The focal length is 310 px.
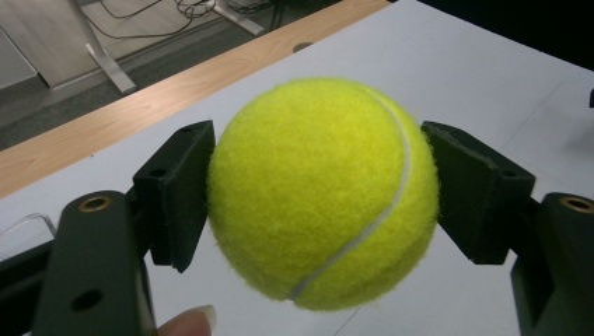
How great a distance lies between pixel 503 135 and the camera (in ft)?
1.189

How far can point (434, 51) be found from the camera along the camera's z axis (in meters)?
0.473

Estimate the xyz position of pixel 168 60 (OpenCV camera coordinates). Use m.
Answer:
(-0.709, -0.595, 1.674)

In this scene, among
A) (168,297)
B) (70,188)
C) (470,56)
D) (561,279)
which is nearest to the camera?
(561,279)

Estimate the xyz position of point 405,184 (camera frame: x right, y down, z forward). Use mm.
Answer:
(29, 4, 81)

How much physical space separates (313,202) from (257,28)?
194.8 centimetres

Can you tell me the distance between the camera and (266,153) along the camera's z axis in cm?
8.2

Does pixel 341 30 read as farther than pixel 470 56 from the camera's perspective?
Yes

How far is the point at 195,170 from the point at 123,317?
0.048 m

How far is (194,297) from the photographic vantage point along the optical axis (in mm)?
241

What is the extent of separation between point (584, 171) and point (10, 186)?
0.632 meters

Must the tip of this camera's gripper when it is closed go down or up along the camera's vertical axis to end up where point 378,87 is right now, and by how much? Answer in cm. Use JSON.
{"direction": "up", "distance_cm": 10.5}

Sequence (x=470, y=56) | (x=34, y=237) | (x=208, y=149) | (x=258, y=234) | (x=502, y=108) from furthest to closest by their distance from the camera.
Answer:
(x=470, y=56), (x=502, y=108), (x=34, y=237), (x=208, y=149), (x=258, y=234)

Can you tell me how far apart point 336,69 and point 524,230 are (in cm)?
39.4

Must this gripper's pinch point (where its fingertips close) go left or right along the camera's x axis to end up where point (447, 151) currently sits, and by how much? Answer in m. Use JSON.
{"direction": "right", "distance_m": 0.041}

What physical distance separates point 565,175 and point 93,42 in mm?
1934

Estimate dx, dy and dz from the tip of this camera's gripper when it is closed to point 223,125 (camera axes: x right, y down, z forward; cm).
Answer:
(-9.2, -4.7, 25.5)

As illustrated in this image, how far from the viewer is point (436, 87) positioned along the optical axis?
1.364 ft

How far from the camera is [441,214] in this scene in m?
0.096

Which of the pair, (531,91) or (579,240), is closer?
(579,240)

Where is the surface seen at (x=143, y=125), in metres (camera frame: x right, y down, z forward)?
(-0.200, -0.056, 0.394)

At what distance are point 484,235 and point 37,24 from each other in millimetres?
2595

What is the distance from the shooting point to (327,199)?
0.249 feet

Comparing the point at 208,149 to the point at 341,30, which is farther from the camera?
the point at 341,30

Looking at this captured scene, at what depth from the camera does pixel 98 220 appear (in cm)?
6.8

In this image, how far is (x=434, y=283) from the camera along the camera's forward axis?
0.826 ft

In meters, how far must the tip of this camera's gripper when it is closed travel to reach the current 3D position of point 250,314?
0.177
